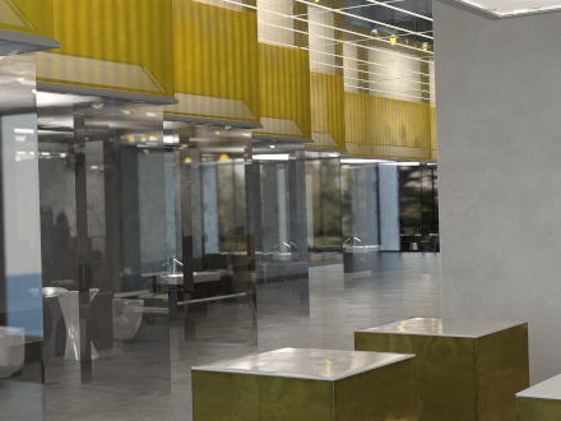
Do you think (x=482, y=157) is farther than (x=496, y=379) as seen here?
Yes

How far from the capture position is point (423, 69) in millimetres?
28940

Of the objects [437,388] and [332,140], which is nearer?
[437,388]

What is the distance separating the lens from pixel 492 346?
11.2m

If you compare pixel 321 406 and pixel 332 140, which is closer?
pixel 321 406

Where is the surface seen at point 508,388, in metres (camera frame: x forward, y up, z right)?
(11.58, -1.82, 2.27)

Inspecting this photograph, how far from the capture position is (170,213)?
23626 millimetres

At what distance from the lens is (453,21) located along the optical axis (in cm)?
1415

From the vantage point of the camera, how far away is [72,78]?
12638 millimetres

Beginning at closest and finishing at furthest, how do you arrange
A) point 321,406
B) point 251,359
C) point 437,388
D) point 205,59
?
point 321,406
point 251,359
point 437,388
point 205,59

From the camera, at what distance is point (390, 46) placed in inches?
963

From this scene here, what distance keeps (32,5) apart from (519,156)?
6986mm

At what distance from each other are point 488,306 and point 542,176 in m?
1.73

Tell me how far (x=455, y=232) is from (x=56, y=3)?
226 inches

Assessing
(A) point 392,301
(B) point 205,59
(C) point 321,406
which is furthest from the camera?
(A) point 392,301

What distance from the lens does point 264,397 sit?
8540 mm

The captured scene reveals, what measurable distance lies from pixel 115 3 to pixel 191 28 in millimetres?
4326

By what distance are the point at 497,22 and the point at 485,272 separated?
121 inches

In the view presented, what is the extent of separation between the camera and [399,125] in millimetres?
36512

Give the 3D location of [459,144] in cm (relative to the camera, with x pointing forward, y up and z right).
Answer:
(1413, 82, 220)

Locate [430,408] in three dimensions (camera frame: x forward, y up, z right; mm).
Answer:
(11089, -1958, 1435)

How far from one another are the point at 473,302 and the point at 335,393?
6.14m

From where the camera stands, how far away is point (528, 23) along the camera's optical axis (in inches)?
539
